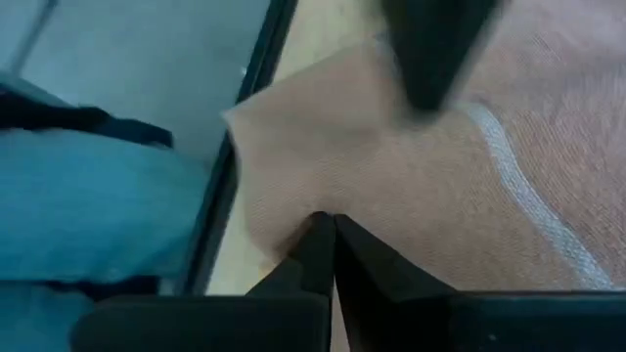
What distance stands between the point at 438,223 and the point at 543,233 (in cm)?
3.7

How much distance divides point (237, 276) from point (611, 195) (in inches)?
6.35

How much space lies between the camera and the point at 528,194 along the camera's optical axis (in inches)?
4.87

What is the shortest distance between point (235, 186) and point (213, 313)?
146 millimetres

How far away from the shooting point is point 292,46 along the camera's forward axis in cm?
19.5

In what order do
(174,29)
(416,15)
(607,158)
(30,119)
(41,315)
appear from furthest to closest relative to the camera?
(174,29)
(30,119)
(41,315)
(607,158)
(416,15)

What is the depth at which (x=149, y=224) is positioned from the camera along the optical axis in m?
0.393

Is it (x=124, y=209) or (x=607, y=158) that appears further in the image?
(x=124, y=209)

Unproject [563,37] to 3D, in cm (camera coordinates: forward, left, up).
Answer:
(13.5, -10.9, 5.9)

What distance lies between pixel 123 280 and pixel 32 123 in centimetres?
28.2

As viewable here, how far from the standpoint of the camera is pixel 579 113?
0.126 metres

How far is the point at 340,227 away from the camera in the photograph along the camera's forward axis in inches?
3.64

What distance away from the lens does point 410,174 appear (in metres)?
0.142

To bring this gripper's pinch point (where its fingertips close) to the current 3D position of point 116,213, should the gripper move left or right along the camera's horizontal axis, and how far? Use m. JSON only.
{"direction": "left", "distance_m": 0.249}

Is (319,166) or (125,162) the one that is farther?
(125,162)

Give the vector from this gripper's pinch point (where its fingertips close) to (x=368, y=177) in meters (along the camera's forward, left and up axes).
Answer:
(0.037, -0.016, 0.018)

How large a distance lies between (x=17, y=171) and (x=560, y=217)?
0.522 meters

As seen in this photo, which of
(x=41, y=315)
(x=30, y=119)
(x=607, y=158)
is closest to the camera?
(x=607, y=158)

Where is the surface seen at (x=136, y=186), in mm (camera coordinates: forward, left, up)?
(400, 220, -13)

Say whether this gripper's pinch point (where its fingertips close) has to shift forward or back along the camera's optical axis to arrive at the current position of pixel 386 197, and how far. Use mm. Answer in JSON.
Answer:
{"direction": "forward", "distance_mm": 33}

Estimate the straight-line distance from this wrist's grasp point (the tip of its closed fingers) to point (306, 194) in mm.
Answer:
46

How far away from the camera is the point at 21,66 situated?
1442 millimetres

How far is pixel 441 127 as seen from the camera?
14.4 cm

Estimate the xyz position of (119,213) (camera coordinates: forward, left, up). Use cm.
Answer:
(38.9, 23.5, -4.7)

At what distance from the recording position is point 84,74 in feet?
4.373

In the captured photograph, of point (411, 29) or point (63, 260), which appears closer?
point (411, 29)
